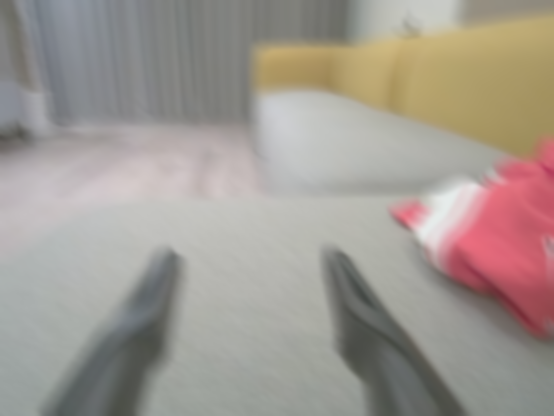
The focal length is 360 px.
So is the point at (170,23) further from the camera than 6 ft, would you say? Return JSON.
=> {"value": true}
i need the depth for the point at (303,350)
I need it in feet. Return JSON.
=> {"value_ft": 0.8}
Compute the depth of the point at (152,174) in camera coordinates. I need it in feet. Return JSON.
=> {"value_ft": 6.4}
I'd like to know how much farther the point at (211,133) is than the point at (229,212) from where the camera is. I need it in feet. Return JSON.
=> {"value_ft": 8.8}
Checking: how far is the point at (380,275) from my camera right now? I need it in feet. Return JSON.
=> {"value_ft": 1.0}
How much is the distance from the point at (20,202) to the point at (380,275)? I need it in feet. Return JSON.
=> {"value_ft": 5.7}
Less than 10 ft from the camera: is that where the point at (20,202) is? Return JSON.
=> {"value": true}
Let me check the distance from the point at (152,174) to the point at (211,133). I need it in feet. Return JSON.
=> {"value_ft": 4.1}
